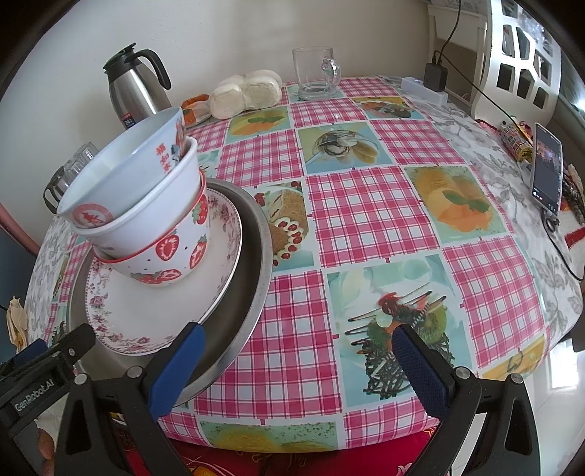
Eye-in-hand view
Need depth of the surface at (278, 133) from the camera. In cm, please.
It's roughly 32.3 cm from the lens.
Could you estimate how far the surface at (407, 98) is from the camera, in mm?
Roughly 356 mm from the viewpoint.
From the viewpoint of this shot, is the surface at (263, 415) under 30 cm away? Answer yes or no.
yes
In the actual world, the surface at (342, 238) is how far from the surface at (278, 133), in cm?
22.6 cm
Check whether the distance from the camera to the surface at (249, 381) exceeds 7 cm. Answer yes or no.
yes
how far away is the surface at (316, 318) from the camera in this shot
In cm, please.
Looks like 18.0 cm.
